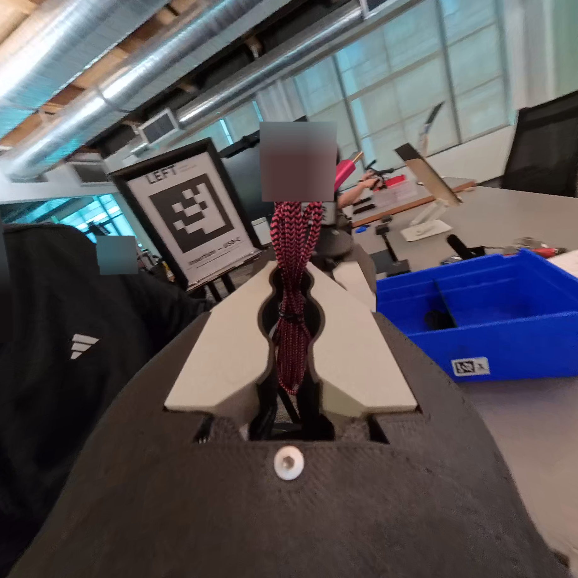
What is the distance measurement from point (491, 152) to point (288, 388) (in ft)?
18.67

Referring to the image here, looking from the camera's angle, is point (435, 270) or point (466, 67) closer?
point (435, 270)

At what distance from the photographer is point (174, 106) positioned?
4.23m

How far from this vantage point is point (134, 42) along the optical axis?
2.92 metres

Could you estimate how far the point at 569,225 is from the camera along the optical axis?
0.68 meters

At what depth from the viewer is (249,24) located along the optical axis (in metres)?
2.64

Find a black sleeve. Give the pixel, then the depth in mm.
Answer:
[71,312], 298 mm

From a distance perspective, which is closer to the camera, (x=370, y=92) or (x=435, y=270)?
(x=435, y=270)

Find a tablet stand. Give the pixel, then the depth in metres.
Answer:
(438, 182), 0.916 metres

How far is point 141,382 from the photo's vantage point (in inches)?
2.73

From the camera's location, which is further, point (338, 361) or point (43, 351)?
point (43, 351)

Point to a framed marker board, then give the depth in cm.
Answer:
(192, 214), 64.5 cm

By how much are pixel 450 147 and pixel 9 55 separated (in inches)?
217.83

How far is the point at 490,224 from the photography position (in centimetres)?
89.3

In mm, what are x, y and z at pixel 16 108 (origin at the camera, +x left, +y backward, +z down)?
(2701, -2543, -1785)

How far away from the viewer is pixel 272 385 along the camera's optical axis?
0.07 m

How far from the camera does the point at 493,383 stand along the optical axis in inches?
13.63

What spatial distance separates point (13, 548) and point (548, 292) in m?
0.66

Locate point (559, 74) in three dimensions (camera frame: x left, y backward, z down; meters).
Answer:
(-3.678, -3.394, -2.910)

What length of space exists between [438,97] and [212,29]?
355.3 cm
